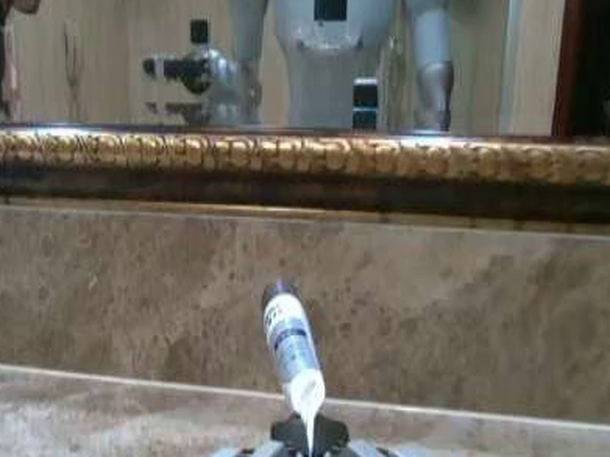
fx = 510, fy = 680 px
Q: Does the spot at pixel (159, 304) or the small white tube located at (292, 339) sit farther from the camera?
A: The spot at pixel (159, 304).
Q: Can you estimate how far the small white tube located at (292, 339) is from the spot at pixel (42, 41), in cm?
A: Approximately 217.8 centimeters.
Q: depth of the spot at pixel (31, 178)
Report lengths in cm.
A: Approximately 44.7 centimeters.
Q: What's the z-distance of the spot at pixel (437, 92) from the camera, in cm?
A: Approximately 123.5 centimeters.
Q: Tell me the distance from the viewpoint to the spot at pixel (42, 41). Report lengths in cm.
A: Approximately 204.3 centimeters.
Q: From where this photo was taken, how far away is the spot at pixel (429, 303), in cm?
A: Approximately 43.4 centimeters.
